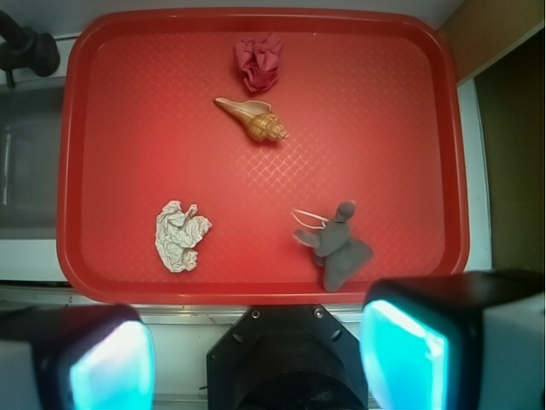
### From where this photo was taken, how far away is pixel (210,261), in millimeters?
318 mm.

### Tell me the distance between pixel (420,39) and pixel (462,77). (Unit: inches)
2.8 in.

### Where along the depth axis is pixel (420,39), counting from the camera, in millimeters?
338 mm.

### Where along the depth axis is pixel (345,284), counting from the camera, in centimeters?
31.3 cm.

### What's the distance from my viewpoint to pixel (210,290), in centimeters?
30.2 cm.

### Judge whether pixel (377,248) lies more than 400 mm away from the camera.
No.

